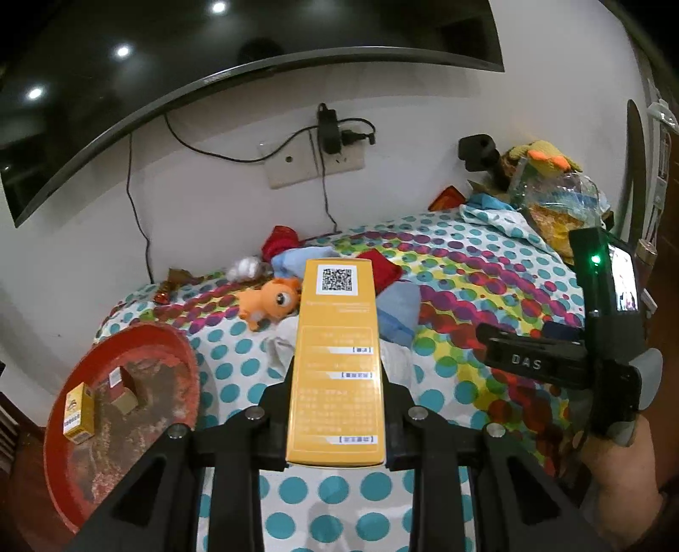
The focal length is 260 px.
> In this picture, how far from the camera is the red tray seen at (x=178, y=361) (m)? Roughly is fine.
0.29 meters
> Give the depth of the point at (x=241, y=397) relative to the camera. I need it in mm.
242 millimeters
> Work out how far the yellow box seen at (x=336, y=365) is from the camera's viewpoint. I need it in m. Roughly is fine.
0.08 meters
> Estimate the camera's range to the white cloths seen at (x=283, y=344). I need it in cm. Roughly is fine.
23 centimeters
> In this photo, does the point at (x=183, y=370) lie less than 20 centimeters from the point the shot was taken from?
no
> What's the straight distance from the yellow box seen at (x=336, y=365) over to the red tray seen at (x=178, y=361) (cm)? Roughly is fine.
30 centimeters
